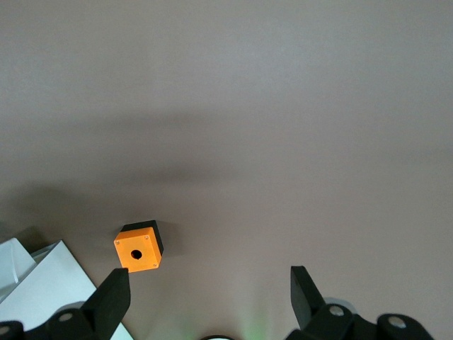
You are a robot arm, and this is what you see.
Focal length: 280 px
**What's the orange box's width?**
Roughly 0.090 m

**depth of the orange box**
Roughly 0.541 m

